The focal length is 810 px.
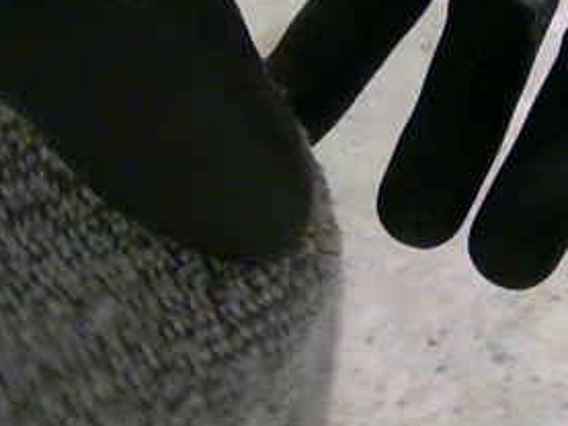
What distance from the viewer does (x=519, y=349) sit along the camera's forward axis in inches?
22.32

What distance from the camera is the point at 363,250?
593mm

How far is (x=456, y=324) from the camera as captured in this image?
0.571 m

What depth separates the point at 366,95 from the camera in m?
0.670

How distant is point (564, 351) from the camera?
22.46 inches

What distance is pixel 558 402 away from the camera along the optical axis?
550 mm

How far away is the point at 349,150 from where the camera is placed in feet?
2.088
